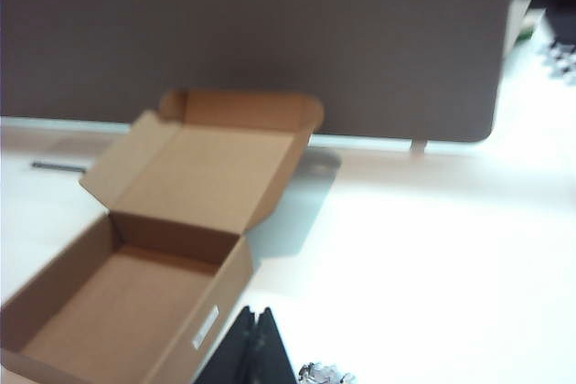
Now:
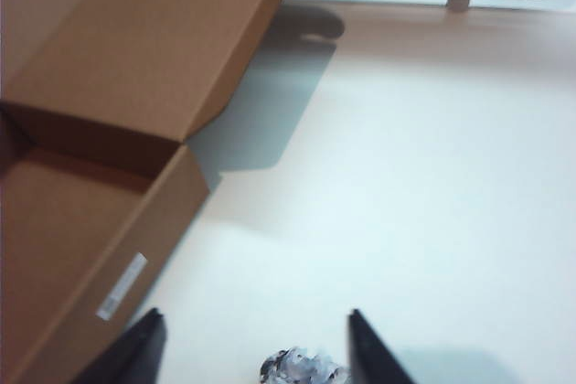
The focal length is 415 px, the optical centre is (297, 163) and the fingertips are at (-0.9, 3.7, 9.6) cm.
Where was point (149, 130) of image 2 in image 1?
[219, 227]
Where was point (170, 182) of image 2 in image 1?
[235, 259]
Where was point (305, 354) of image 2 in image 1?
[325, 364]
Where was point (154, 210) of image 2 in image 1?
[226, 277]
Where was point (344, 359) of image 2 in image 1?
[350, 372]
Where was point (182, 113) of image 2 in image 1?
[240, 217]
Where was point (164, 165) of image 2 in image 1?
[229, 249]
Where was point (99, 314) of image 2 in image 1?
[193, 343]
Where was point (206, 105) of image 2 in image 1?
[256, 211]
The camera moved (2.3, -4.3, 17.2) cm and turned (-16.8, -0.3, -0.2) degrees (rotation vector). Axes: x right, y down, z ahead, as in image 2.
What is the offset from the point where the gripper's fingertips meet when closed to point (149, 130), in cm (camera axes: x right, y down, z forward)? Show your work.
In image 1: (219, 227)
Lens distortion: small
Without the rotation = (219, 227) rotated by (16.8, 0.3, 0.2) degrees = (221, 104)
Parallax in x = 221 − 149 = 72 px
Pixels from centre = 221 − 297 = -76 px
Depth = (focal length × move right − pixels from centre × move ahead) / parallax = (415 × 2.3 − (-76) × 17.2) / 72 = (954.5 − (-1307.2)) / 72 = 2261.7 / 72 = 31.4 cm
Right of the camera = (x − centre x) × depth / focal length = (149 − 297) × 31.4 / 415 = -11.2 cm
Down from the camera = (y − centre y) × depth / focal length = (130 − 163) × 31.4 / 415 = -2.5 cm
Offset = (right, down, depth) − fingertips = (-11.2, -2.5, 31.4) − (-0.9, 3.7, 9.6) = (-10.3, -6.2, 21.8) cm
Between the fingers? no
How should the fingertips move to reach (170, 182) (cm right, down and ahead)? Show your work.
In image 1: (235, 259)
Lens distortion: small
Without the rotation = (235, 259) rotated by (16.8, 0.3, 0.2) degrees = (239, 135)
Parallax in x = 239 − 170 = 69 px
Pixels from centre = 239 − 297 = -58 px
Depth = (focal length × move right − pixels from centre × move ahead) / parallax = (415 × 2.3 − (-58) × 17.2) / 69 = (954.5 − (-997.6)) / 69 = 1952.1 / 69 = 28.3 cm
Right of the camera = (x − centre x) × depth / focal length = (170 − 297) × 28.3 / 415 = -8.7 cm
Down from the camera = (y − centre y) × depth / focal length = (182 − 163) × 28.3 / 415 = 1.3 cm
Offset = (right, down, depth) − fingertips = (-8.7, 1.3, 28.3) − (-0.9, 3.7, 9.6) = (-7.8, -2.4, 18.7) cm
Between the fingers? no
